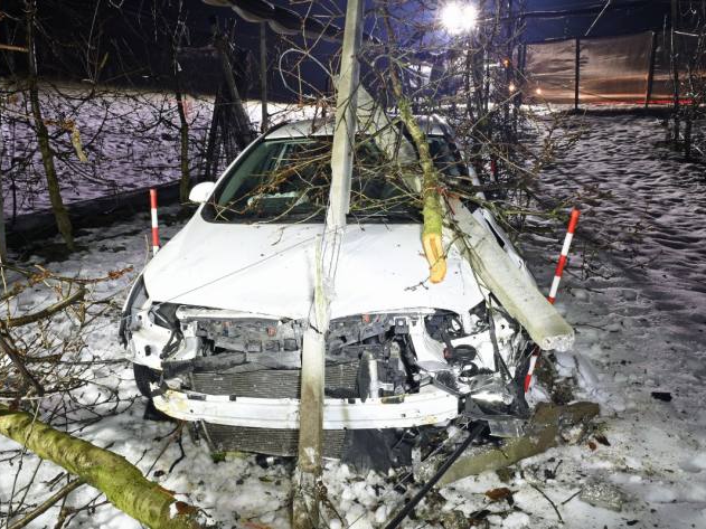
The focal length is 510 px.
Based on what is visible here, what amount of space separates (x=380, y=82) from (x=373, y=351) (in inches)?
61.3

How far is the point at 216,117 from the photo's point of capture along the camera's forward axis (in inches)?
317

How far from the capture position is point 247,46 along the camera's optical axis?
1554 centimetres

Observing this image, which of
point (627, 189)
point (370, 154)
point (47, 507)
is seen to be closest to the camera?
point (47, 507)

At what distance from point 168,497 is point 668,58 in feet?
55.1

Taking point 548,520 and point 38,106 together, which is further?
point 38,106

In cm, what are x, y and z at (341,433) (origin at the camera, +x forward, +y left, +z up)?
(277, 6, -91)

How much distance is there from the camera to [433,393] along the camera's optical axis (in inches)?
99.9

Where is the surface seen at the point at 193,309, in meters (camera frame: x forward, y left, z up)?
(2.88, 0.90, -0.25)

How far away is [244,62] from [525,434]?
25.0 ft

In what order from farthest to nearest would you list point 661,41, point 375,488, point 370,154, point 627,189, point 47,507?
point 661,41
point 627,189
point 370,154
point 375,488
point 47,507

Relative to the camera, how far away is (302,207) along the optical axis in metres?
3.64

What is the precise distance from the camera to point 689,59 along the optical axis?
9.59 metres

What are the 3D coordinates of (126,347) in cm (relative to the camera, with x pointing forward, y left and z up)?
(298, 131, -48)

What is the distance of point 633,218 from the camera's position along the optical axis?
763cm

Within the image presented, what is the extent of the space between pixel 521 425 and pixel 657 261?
14.3ft

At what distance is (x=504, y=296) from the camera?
2686mm

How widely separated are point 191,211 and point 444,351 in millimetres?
6240

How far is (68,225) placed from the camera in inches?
240

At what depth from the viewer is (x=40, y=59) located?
260 inches

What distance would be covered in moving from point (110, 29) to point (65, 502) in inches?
460

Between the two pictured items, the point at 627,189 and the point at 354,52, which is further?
the point at 627,189

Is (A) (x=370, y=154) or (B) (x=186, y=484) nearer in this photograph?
(B) (x=186, y=484)
